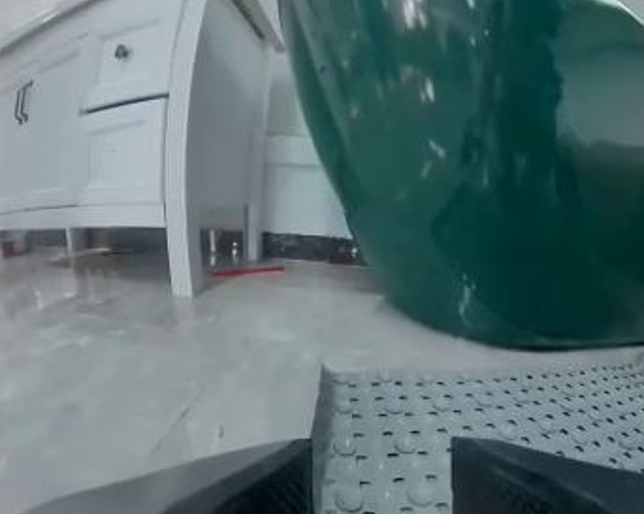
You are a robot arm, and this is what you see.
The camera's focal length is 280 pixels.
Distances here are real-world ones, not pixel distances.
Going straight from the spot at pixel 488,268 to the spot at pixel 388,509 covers 35.6 centimeters.
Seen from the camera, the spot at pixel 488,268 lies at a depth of 38.5 centimeters.
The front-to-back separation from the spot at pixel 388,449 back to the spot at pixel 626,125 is 4.7 centimeters.
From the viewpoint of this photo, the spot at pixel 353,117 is 43.9 centimeters away.
